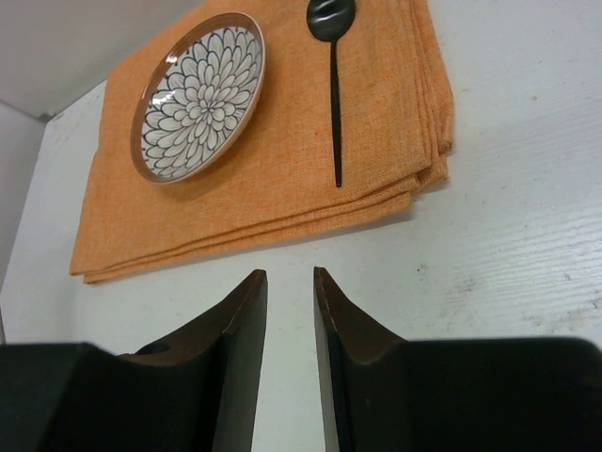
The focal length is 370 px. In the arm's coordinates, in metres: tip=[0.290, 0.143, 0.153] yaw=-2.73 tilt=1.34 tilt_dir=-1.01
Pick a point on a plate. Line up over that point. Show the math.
Plate: pixel (199, 98)
Spot straight below the gripper: (404, 323)
Offset right in the image ≈ -0.202 m
Offset up in the image ≈ 0.278 m
Image right, in the arm's axes = (cos(yaw), sin(yaw)) = (cos(-2.73), sin(-2.73)) = (-0.916, -0.400)
Image up, in the arm's axes = (-sin(yaw), cos(yaw)) = (0.400, -0.916)
Move = offset right · image right + offset up · image up = -0.202 · (-0.916, -0.400) + 0.278 · (0.400, -0.916) = (0.296, -0.174) m
Goal = tip + move = (0.290, 0.143) + (0.296, -0.174) = (0.586, -0.031) m
Distance to move = √(0.296² + (-0.174)²) = 0.343 m
Lined up already (within 0.02 m)? 0.343 ≥ 0.02, so no
